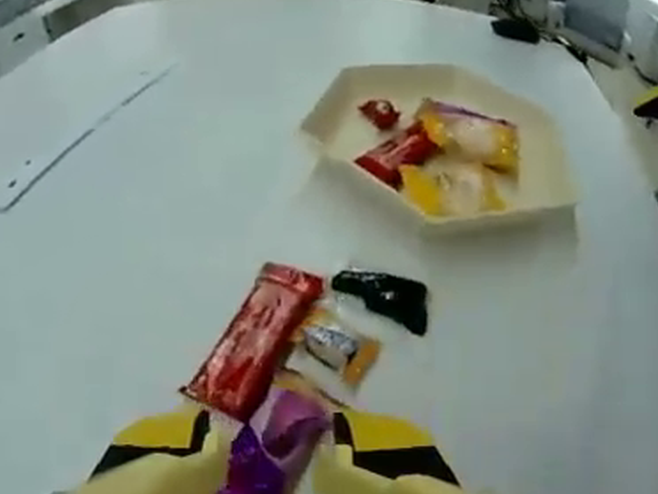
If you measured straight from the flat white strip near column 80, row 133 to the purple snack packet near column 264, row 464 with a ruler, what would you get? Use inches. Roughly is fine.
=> About 14 inches
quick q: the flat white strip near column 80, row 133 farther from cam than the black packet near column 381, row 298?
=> Yes
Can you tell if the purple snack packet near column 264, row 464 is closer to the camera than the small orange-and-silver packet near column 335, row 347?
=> Yes
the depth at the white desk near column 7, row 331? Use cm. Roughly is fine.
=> About 17 centimetres
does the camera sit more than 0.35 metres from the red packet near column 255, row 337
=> No
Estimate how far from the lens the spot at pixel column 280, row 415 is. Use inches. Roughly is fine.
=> About 6 inches
